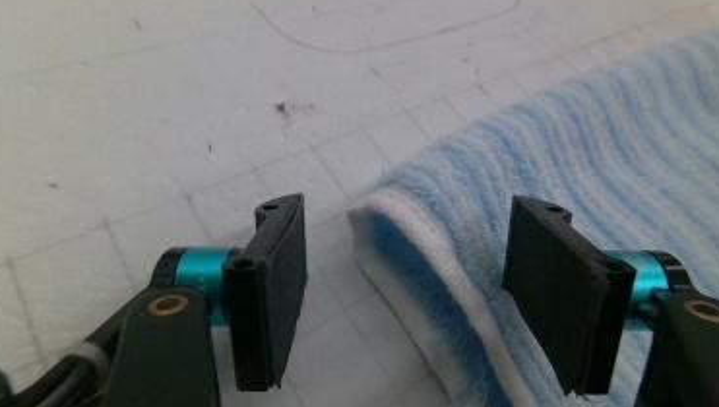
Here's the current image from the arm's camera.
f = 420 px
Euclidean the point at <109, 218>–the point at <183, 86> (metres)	0.050
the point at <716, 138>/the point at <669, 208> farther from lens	point at <716, 138>
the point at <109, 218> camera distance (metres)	0.104
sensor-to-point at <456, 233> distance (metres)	0.100
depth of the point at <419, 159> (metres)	0.117
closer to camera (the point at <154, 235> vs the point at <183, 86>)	point at <154, 235>
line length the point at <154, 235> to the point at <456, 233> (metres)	0.074
